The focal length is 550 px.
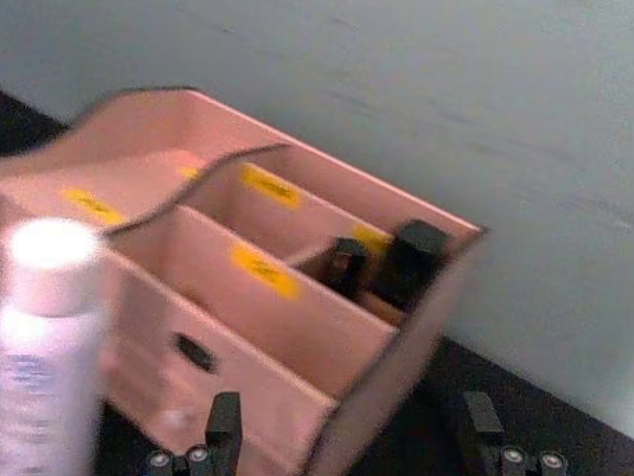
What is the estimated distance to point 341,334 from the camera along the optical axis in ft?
0.997

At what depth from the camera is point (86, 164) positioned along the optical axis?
407 mm

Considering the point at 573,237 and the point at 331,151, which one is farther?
the point at 331,151

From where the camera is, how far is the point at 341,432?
0.864 feet

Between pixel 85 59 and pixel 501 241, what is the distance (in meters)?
0.505

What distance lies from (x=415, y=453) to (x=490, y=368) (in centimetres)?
13.3

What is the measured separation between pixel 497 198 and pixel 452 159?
0.049 metres

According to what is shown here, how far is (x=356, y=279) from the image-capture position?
1.059 feet

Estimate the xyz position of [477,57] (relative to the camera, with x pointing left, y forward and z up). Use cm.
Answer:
(-12.6, 42.3, 14.1)

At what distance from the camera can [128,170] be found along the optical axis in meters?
0.422

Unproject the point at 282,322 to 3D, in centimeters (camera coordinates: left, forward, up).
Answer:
(2.0, 32.5, -5.0)

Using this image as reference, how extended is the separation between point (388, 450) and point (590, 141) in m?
0.266

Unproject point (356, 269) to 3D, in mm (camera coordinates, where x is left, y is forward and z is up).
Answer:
(-23, 319, -18)

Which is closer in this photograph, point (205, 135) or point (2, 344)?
point (2, 344)

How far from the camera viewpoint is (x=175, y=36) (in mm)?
562

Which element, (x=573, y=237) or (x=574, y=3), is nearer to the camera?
(x=574, y=3)

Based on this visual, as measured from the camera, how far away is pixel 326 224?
36.3cm

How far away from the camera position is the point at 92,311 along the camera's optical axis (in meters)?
0.221

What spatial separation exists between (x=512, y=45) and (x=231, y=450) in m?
0.374

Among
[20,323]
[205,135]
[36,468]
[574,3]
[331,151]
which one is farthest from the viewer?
[331,151]

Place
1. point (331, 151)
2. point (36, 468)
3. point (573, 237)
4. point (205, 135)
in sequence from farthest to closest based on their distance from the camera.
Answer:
point (331, 151), point (205, 135), point (573, 237), point (36, 468)

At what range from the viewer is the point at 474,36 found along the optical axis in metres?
0.420

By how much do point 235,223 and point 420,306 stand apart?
17.1 cm
